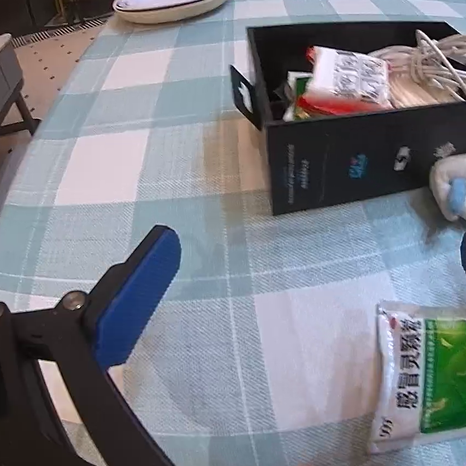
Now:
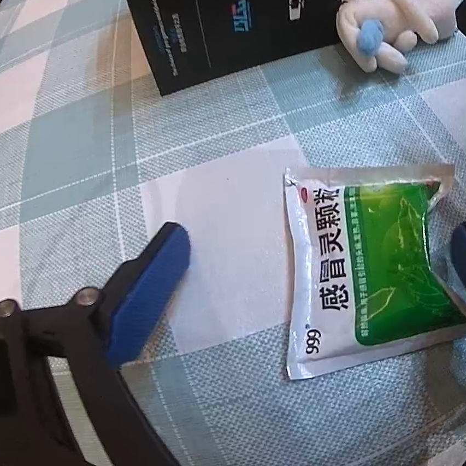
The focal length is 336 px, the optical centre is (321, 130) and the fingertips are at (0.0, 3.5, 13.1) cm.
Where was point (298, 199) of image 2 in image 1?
[388, 325]
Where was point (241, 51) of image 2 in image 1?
[349, 190]
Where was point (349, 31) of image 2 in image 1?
[441, 187]
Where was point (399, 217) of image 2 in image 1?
[463, 348]
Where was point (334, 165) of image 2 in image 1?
[417, 300]
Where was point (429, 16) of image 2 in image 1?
out of view
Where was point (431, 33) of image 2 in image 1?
out of view
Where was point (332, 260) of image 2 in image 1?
[409, 374]
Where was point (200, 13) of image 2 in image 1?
[326, 162]
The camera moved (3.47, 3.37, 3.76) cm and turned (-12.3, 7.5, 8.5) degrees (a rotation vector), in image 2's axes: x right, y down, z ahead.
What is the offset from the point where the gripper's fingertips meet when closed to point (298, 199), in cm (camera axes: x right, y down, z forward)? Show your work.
Match in image 1: (388, 325)
Lens distortion: too large to triangulate
Depth by eye ≈ 13.3 cm
Right of the camera = (x - centre x) * depth / focal length = (298 - 321) * 13.3 / 336 = -0.9 cm
Down from the camera = (y - centre y) * depth / focal length = (199 - 130) * 13.3 / 336 = 2.7 cm
From the fingertips = (right, down, depth) - fingertips = (-0.9, 2.7, 13.3) - (0.0, 3.5, 13.1) = (-0.9, -0.8, 0.2) cm
Between the fingers? yes
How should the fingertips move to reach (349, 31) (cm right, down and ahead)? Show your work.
Match in image 1: (441, 187)
Lens distortion: too large to triangulate
Depth by eye ≈ 16.8 cm
Right of the camera = (x - centre x) * depth / focal length = (349 - 321) * 16.8 / 336 = 1.4 cm
Down from the camera = (y - centre y) * depth / focal length = (31 - 130) * 16.8 / 336 = -5.0 cm
From the fingertips = (right, down, depth) - fingertips = (1.4, -5.0, 16.8) - (0.0, 3.5, 13.1) = (1.4, -8.5, 3.7) cm
Between the fingers? no
